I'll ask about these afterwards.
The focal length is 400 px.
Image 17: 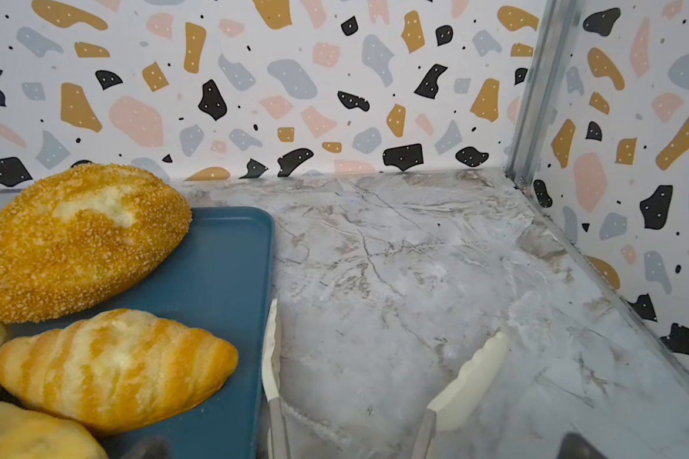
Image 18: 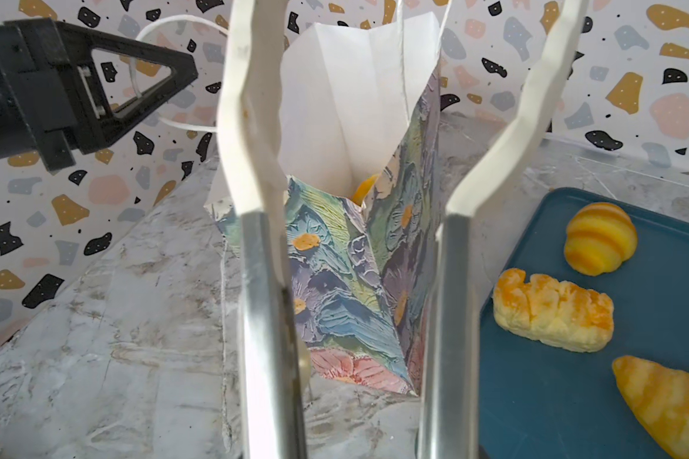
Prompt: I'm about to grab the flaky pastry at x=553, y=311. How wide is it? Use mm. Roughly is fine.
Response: It's about 62 millimetres across.

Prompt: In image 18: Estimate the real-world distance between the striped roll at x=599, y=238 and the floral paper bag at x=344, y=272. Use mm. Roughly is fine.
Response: The distance is about 306 millimetres.

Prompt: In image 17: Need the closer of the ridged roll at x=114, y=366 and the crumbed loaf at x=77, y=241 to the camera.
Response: That would be the ridged roll.

